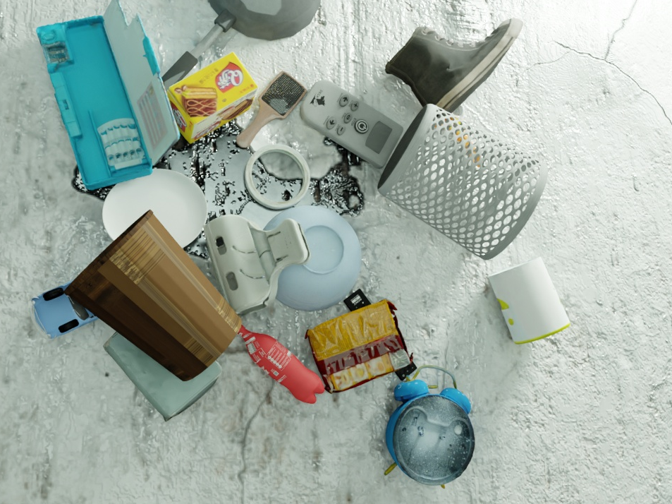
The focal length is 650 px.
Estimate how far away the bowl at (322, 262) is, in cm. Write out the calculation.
Edge pixels: (311, 205), (311, 311)
True size ≈ 14.3 cm
Apparent size = 311 − 205 = 106 px
Depth = focal length × true size / apparent size = 650 × 14.3 / 106 = 87.7 cm
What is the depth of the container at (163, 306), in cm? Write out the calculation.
Edge pixels: (106, 246), (217, 358)
True size ≈ 18.3 cm
Apparent size = √((217 − 106)² + (358 − 246)²) = 158 px
Depth = focal length × true size / apparent size = 650 × 18.3 / 158 = 75.3 cm
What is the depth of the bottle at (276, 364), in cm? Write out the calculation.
Edge pixels: (241, 325), (320, 393)
True size ≈ 13.8 cm
Apparent size = √((320 − 241)² + (393 − 325)²) = 104 px
Depth = focal length × true size / apparent size = 650 × 13.8 / 104 = 86.2 cm
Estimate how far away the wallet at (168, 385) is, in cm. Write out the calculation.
Edge pixels: (114, 332), (183, 411)
True size ≈ 13.2 cm
Apparent size = √((183 − 114)² + (411 − 332)²) = 105 px
Depth = focal length × true size / apparent size = 650 × 13.2 / 105 = 81.7 cm
